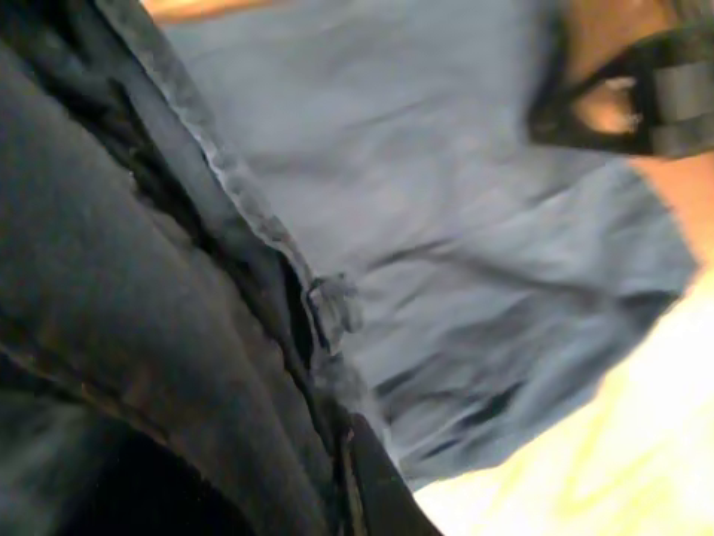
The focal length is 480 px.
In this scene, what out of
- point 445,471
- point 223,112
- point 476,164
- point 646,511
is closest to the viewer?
point 223,112

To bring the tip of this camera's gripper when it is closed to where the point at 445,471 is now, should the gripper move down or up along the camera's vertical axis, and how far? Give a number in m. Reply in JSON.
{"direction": "down", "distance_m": 0.084}

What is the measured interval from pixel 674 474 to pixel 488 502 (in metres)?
0.163

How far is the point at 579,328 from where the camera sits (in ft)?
1.103

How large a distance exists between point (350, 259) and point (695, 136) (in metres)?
0.191

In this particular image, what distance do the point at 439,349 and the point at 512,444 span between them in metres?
0.075

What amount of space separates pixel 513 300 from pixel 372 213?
0.112m

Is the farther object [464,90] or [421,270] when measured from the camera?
[464,90]

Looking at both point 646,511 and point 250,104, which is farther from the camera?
point 646,511

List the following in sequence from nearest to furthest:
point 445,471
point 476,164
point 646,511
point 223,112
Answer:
point 223,112 < point 445,471 < point 476,164 < point 646,511

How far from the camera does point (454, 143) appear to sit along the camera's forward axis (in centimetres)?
31.5

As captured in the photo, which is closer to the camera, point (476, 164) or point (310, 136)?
point (310, 136)

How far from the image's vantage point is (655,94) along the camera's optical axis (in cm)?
27.0

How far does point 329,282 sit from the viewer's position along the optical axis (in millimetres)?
267

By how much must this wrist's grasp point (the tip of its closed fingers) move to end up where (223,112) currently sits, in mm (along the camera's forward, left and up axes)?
(161, 64, 118)

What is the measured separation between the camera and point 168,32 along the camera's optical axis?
0.247 metres

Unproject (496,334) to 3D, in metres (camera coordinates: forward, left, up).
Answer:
(0.312, -0.087, -0.042)

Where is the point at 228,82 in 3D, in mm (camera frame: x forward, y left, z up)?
(259, 70, 101)

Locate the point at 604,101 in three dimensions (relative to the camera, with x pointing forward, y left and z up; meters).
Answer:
(0.310, -0.153, 0.103)

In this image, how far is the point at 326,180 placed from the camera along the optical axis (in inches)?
10.90

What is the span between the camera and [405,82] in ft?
1.000

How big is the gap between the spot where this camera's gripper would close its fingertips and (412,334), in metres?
0.199

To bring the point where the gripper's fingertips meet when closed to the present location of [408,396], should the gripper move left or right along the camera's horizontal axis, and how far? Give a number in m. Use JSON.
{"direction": "right", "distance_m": 0.037}

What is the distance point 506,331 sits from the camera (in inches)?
12.42

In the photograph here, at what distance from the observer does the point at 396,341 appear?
28.4cm

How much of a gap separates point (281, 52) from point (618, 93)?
0.660ft

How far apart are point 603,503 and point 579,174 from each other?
22.7cm
